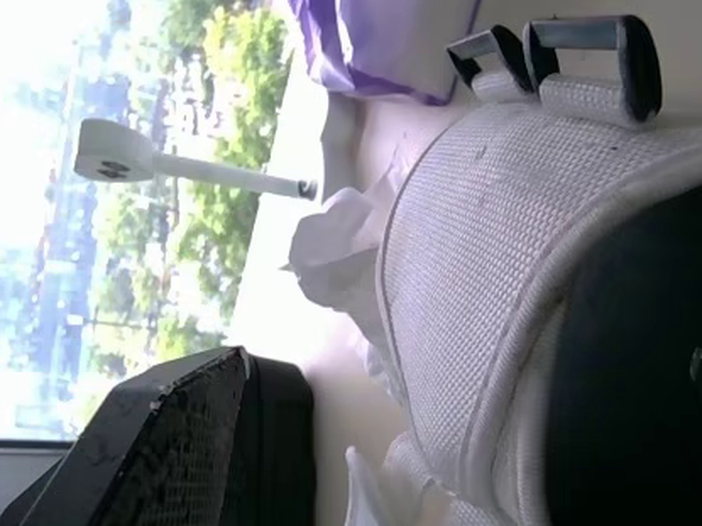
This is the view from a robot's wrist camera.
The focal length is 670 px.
[request] Guess how far point column 513, row 202 is from the lens.
[reply] 10.8 centimeters
[request] Can you tell how far point column 569, row 112 is from the camera?
[reply] 11.4 centimeters
[request] Where along the depth axis is point column 408, row 16, counting from the camera?
[reply] 27.7 centimeters
[request] Who's farther from the camera here, point column 537, row 246 or point column 142, row 462?
[reply] Point column 537, row 246
[request] What's the range from the camera to point column 481, row 379?
[reply] 10.9 centimeters
[request] dist point column 537, row 246 to point column 481, row 379?
[reply] 2.5 centimeters
[request] How much distance lies between point column 142, row 462 and point column 408, row 16, point to point?
[reply] 24.8 centimeters
[request] How far from the camera would you say point column 550, row 90 is?
[reply] 11.8 centimeters
